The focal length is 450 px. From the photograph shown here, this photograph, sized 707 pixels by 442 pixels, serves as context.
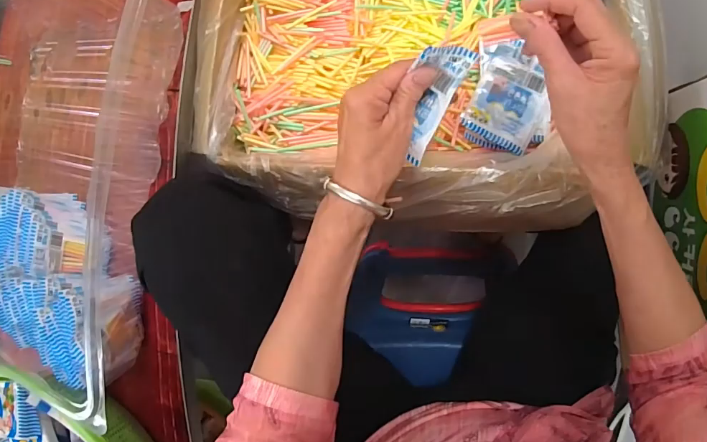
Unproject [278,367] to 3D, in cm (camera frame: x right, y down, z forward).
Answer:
(-5.9, 11.3, 32.9)

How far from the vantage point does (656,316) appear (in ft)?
0.900

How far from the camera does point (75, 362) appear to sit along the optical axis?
14.62 inches

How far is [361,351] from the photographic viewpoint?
1.527 ft

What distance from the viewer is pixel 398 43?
0.440 metres

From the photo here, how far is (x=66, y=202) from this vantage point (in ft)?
1.487

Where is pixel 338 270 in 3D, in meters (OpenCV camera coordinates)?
(-0.012, 0.038, 0.338)

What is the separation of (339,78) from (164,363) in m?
0.380

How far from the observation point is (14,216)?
403mm

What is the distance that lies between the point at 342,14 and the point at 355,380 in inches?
15.17

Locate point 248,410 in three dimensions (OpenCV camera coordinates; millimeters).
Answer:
(-84, 146, 317)

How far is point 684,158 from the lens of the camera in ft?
1.254

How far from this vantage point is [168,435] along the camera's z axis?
0.488 metres

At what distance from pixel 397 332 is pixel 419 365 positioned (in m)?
0.056

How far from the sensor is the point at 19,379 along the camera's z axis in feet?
1.256

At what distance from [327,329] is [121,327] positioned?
240 mm
